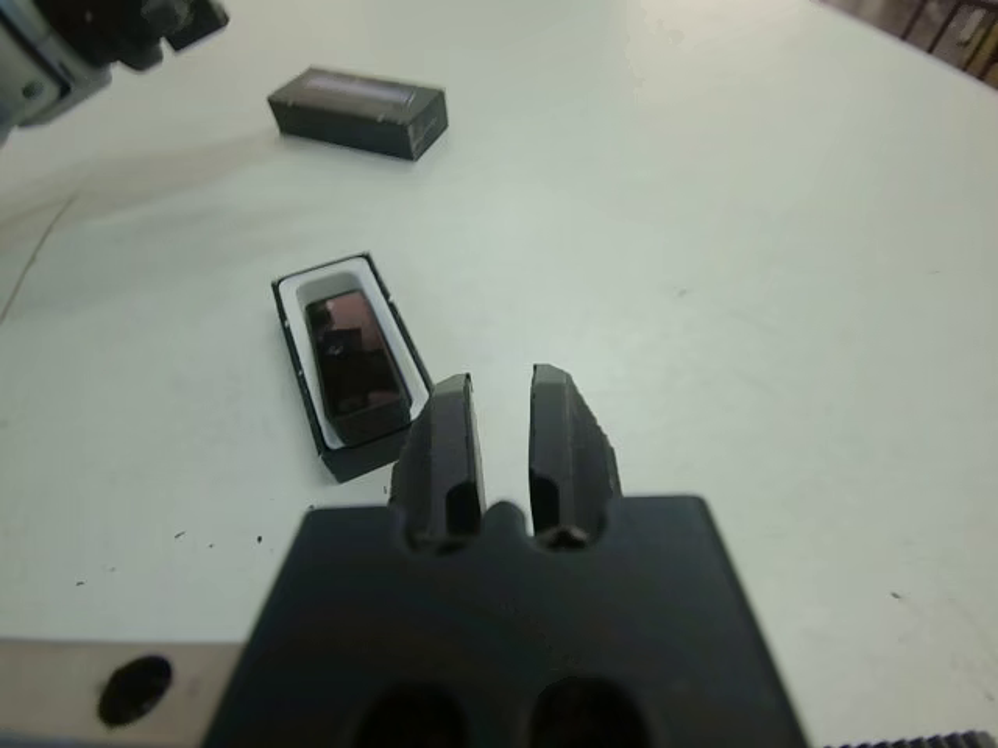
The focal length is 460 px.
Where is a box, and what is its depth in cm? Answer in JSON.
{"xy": [390, 117], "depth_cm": 29.6}
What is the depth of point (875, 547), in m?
0.169
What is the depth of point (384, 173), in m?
0.308
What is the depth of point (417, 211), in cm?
28.4
